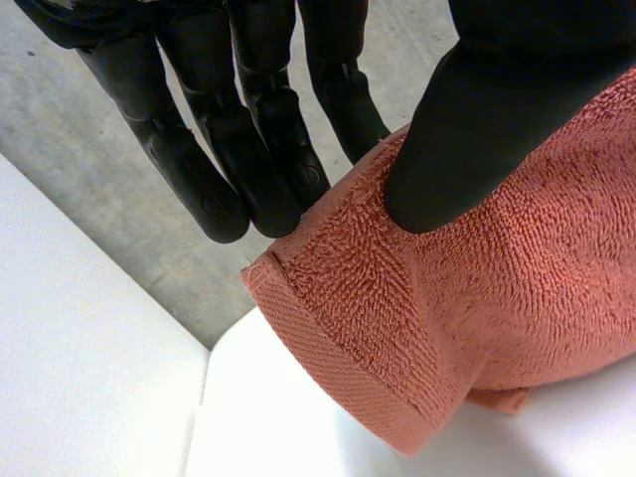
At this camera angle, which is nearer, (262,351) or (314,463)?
(314,463)

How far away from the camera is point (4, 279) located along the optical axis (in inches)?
15.34

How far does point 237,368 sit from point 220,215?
440 mm

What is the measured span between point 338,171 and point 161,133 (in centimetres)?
51.9

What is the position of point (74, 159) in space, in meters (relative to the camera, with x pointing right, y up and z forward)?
(-0.349, 0.117, 0.551)

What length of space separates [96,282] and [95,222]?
11.4 centimetres

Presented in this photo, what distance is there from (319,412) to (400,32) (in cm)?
54.5

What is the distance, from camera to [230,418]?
421 mm

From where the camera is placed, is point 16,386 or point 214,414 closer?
point 16,386

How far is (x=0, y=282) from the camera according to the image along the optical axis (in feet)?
1.258

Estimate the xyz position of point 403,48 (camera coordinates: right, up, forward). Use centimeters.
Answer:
(13.0, 29.7, 59.5)

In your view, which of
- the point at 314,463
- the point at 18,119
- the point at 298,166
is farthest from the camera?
the point at 18,119

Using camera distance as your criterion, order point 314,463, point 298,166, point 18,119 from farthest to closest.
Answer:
point 18,119
point 314,463
point 298,166

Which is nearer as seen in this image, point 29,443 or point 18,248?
point 29,443

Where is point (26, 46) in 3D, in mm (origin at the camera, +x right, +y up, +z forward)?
(-383, 256, 507)

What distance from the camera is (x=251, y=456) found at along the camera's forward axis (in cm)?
34.5

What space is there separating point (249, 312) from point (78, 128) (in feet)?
1.220

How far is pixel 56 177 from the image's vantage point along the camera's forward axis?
553 mm

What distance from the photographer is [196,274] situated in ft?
2.054

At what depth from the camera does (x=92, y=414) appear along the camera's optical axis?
0.366m

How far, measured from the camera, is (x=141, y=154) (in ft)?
1.859

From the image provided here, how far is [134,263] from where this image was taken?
604mm

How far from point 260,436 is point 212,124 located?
1.063ft
